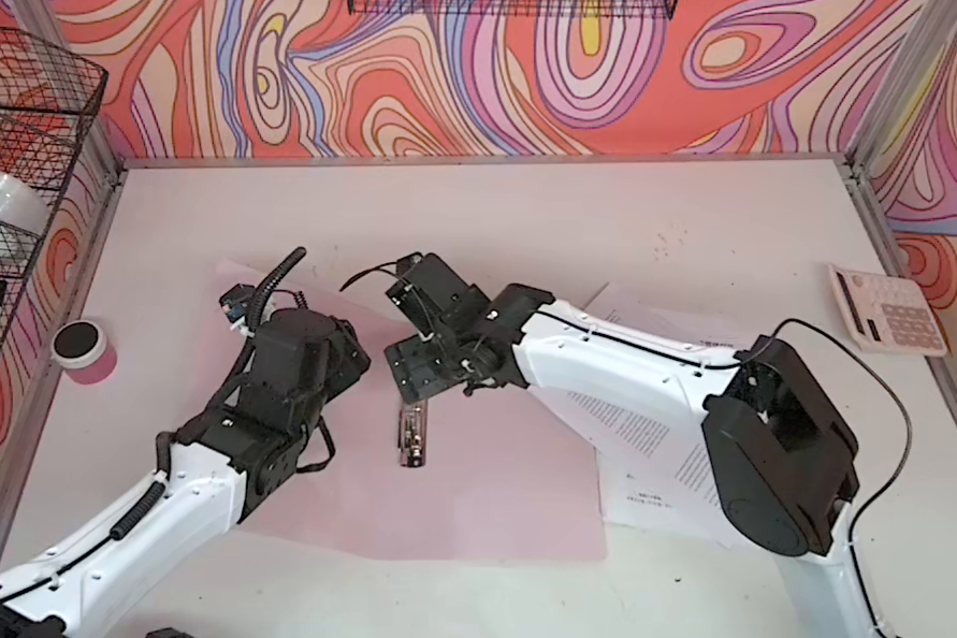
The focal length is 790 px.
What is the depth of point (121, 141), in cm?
123.3
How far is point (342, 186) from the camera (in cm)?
126.1
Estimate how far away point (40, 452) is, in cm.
92.8
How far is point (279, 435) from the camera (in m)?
0.631
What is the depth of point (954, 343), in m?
1.067
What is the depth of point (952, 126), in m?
1.067
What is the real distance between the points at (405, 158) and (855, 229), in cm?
69.4
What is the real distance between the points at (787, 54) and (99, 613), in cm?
109.6
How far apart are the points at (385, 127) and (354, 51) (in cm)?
14.3
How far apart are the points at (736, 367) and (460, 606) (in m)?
0.449
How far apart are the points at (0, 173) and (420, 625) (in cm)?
61.3
